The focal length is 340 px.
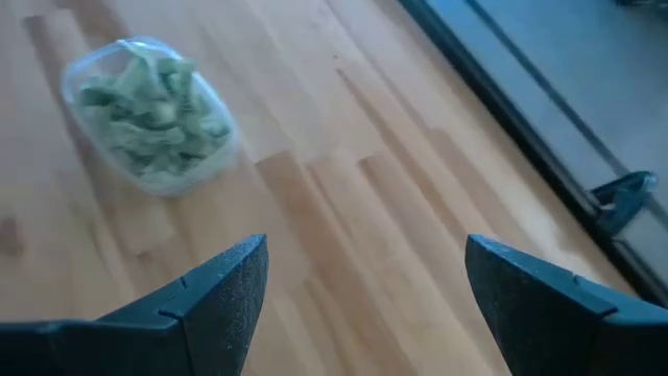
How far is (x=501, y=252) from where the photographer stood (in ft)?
0.30

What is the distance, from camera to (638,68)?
1896 millimetres

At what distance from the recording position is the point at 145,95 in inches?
10.56

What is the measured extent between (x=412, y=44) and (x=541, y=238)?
273 mm

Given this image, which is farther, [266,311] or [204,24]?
[204,24]

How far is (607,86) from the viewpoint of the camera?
1.80m

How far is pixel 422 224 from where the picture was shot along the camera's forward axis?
335 millimetres

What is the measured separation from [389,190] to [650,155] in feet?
6.53

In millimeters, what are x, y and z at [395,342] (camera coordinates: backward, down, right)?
(-288, 130, 47)

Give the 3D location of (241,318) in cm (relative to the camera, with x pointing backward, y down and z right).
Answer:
(-8.4, 3.2, -2.5)

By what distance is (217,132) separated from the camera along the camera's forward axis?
28.3 cm

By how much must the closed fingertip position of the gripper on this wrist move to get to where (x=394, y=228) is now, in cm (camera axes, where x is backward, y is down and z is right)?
(-21.8, 1.9, 4.1)

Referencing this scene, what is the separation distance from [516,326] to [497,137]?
355 millimetres

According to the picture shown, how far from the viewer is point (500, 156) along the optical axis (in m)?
0.39

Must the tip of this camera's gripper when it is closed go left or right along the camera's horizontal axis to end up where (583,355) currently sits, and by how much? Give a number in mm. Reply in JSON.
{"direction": "right", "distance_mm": 35}

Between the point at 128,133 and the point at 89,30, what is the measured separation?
0.17 m

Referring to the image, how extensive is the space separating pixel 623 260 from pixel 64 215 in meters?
0.53

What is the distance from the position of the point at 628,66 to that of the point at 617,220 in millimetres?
2165

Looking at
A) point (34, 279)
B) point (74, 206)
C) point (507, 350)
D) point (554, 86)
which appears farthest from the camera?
point (554, 86)

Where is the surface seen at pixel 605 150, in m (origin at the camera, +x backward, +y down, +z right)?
(-1.613, -0.183, 1.276)

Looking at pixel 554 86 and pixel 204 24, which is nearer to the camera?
pixel 204 24

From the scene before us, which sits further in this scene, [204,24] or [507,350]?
[204,24]

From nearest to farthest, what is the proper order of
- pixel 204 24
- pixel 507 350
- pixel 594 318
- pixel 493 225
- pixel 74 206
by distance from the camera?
pixel 594 318 < pixel 507 350 < pixel 74 206 < pixel 493 225 < pixel 204 24

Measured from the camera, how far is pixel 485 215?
35.1 cm

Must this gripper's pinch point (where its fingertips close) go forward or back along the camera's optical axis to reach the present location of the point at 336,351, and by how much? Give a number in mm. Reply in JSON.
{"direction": "forward", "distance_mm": 168}

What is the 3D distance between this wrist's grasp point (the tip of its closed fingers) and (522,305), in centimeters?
4.5

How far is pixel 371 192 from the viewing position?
0.34 meters
